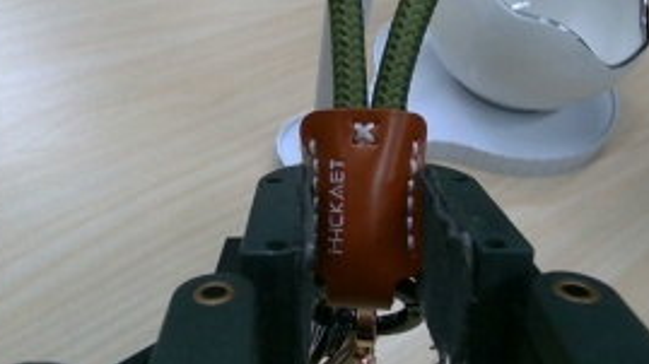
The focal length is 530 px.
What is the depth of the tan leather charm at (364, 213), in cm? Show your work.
Real size ≈ 3.3 cm
Endpoints: (364, 109), (364, 307)
Size in pixels = 307 − 109 = 198 px
Depth = focal length × real size ÷ size in pixels = 530 × 3.3 ÷ 198 = 8.8 cm
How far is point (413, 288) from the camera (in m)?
0.091
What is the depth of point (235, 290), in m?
0.067
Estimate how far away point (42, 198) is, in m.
0.273
